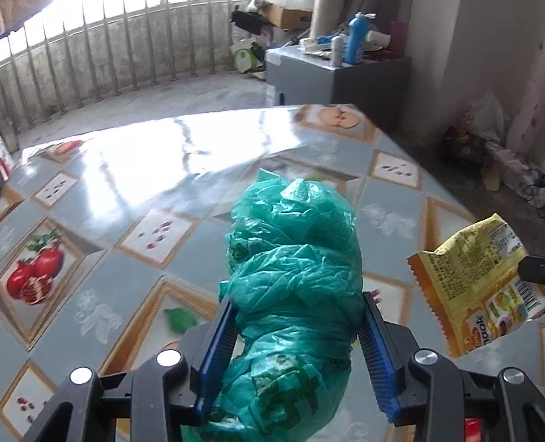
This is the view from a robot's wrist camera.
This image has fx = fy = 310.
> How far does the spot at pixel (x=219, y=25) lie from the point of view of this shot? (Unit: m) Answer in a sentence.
It's about 1.86 metres away.
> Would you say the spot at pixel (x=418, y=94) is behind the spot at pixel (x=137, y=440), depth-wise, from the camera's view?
yes
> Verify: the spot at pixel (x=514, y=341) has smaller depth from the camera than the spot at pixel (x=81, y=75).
yes
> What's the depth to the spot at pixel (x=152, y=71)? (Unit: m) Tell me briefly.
Looks like 1.90 metres.
